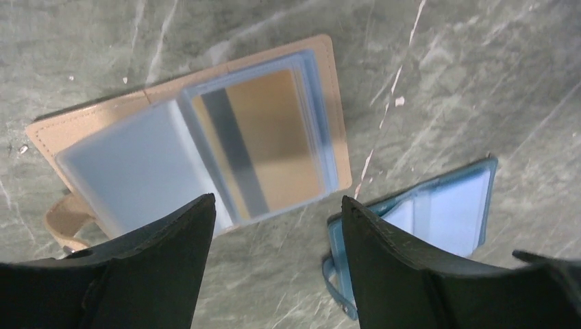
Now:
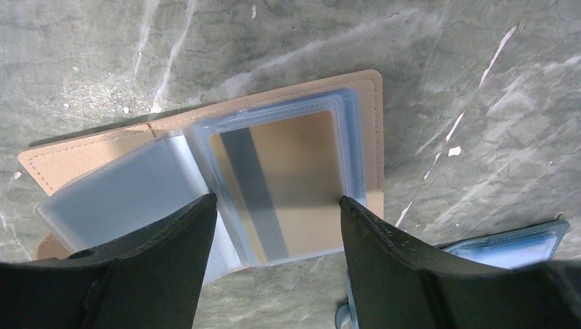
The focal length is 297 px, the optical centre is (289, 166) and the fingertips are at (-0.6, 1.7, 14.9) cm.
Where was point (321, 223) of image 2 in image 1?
[296, 177]
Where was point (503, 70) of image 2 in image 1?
[424, 30]
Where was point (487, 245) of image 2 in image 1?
[439, 185]
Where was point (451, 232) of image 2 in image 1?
[409, 177]
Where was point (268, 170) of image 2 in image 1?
[243, 126]
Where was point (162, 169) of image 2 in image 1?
[159, 132]
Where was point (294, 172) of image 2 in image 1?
[266, 127]
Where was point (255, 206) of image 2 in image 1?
[237, 165]
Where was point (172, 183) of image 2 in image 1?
[166, 143]
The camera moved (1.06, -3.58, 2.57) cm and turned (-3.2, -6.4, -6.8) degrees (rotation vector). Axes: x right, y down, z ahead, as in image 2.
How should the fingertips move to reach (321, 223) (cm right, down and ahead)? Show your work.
In image 1: (296, 177)
Lens distortion: small
Corrected for the turn = (296, 177) rotated by (3.2, 6.4, 6.8) degrees = (329, 163)
Disparity in y = 163 - 223 = -60 px
Pixels from centre = 163 - 166 = -3 px
Depth = (focal length * move down - pixels from centre * move ahead) / disparity = (297 * (-3.58) - (-3) * 2.57) / (-60) = (-1063.26 - (-7.71)) / (-60) = -1055.55 / (-60) = 17.6 cm
Right of the camera = (x - centre x) * depth / focal length = (321 - 289) * 17.6 / 297 = 1.9 cm
Down from the camera = (y - centre y) * depth / focal length = (223 - 166) * 17.6 / 297 = 3.4 cm
From the fingertips = (right, down, depth) - fingertips = (1.9, 3.4, 17.6) - (-0.6, 1.7, 14.9) = (2.5, 1.7, 2.7) cm
Would closing now pinch that exact spot? no
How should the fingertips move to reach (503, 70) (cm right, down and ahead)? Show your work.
In image 1: (424, 30)
Lens distortion: small
Corrected for the turn = (424, 30) rotated by (3.2, 6.4, 6.8) degrees = (489, 21)
Disparity in y = 21 - 70 = -49 px
Pixels from centre = 21 - 166 = -145 px
Depth = (focal length * move down - pixels from centre * move ahead) / disparity = (297 * (-3.58) - (-145) * 2.57) / (-49) = (-1063.26 - (-372.65)) / (-49) = -690.61 / (-49) = 14.1 cm
Right of the camera = (x - centre x) * depth / focal length = (503 - 289) * 14.1 / 297 = 10.2 cm
Down from the camera = (y - centre y) * depth / focal length = (70 - 166) * 14.1 / 297 = -4.6 cm
From the fingertips = (right, down, depth) - fingertips = (10.2, -4.6, 14.1) - (-0.6, 1.7, 14.9) = (10.8, -6.3, -0.8) cm
Would closing now pinch that exact spot? no
